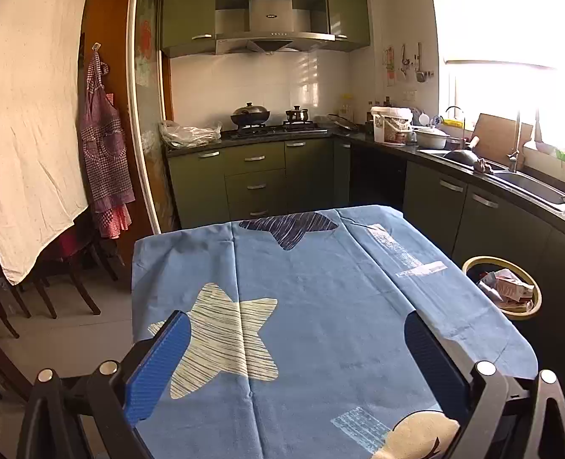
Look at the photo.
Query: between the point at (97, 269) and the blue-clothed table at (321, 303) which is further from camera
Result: point at (97, 269)
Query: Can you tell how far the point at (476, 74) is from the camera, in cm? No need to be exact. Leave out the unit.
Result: 109
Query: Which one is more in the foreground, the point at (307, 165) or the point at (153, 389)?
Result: point at (153, 389)
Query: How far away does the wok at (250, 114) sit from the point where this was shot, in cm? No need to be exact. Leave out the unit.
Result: 185
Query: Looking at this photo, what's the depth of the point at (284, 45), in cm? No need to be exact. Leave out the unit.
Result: 177
